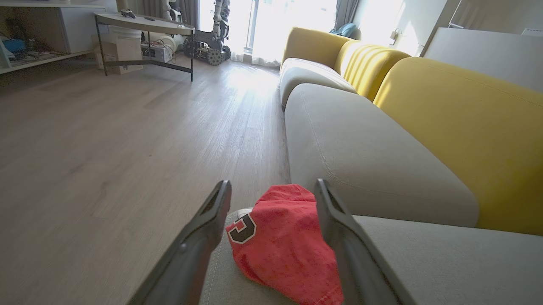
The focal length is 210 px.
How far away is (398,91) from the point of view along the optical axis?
1.212 m

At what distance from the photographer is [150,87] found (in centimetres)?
181.0

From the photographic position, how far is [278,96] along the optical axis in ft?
7.382

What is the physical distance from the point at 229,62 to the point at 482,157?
3.242 meters

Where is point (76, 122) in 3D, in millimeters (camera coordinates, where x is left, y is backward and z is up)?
(1102, -1174, 170)

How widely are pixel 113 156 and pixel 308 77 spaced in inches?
52.13

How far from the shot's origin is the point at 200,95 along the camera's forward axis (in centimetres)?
186.9

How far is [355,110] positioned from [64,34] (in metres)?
2.174

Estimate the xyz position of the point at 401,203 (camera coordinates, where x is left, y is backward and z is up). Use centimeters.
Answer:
(-37.0, -59.6, -14.5)

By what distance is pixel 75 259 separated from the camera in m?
0.600

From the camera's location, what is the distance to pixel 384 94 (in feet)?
4.346

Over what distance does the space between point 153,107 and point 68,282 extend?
3.976ft

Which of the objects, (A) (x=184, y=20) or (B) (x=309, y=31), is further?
(A) (x=184, y=20)

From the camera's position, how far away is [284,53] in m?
2.612

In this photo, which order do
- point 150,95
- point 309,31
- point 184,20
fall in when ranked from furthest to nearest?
point 184,20 > point 309,31 > point 150,95

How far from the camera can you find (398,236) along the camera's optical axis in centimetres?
42.9

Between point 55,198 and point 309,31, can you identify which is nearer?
point 55,198

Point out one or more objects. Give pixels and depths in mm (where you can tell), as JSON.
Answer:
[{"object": "wheeled machine", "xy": [212, 47], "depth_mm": 2916}, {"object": "jersey", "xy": [284, 246]}, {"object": "black-legged table", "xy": [144, 23], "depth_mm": 1670}]
